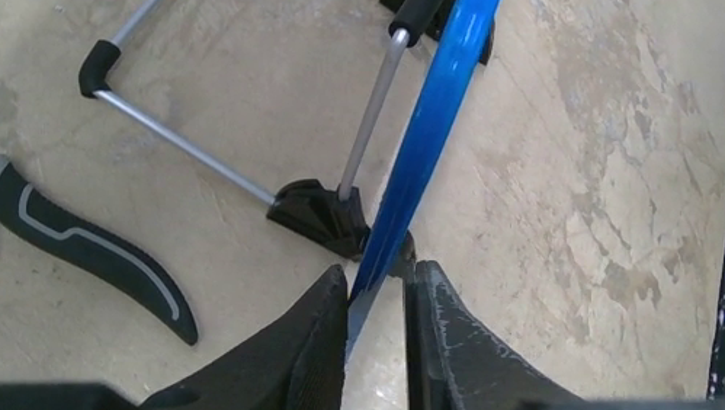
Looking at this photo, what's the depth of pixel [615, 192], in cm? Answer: about 39.6 centimeters
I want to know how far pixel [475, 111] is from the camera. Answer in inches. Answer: about 14.5 inches
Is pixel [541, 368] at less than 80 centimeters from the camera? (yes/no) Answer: yes
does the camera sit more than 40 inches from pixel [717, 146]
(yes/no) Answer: no
